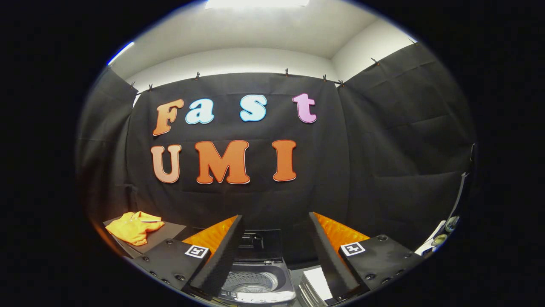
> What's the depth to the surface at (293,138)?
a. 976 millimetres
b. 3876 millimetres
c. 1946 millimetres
a. 976 millimetres
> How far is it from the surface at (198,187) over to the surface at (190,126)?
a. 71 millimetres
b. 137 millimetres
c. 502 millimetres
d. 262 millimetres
c. 502 millimetres
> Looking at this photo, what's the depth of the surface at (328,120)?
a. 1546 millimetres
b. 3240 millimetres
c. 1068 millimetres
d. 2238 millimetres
c. 1068 millimetres
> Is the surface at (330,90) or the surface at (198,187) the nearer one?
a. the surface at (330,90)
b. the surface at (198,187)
b. the surface at (198,187)
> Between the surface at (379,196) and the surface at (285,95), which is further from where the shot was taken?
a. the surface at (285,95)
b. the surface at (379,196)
a. the surface at (285,95)
